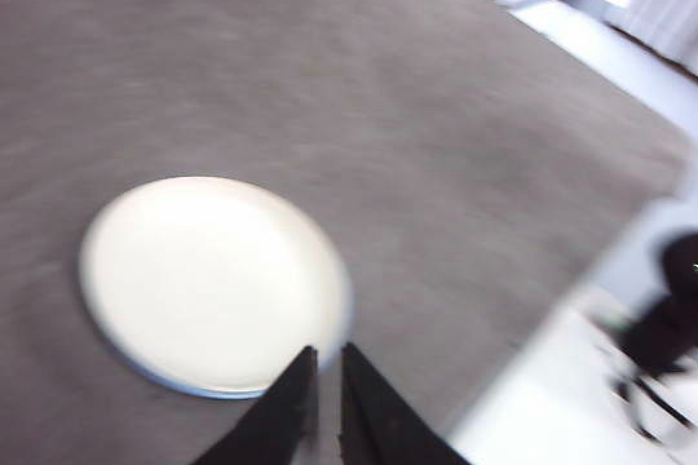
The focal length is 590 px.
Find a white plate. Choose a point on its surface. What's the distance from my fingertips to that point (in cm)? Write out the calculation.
Where the fingertips would meet: pixel (335, 362), depth ≈ 12.3 cm
White plate: pixel (210, 279), depth ≈ 49.0 cm
Forward = object depth - fingertip depth = 49.0 - 12.3 = 36.7 cm
Right of the fingertips ≈ -10.1 cm
Down from the fingertips ≈ 1.9 cm
Distance = √(forward² + right² + down²) = √(36.7² + (-10.1)² + 1.9²) = 38.1 cm
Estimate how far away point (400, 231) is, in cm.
60.1
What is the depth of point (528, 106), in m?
0.846
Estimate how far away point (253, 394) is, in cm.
43.5
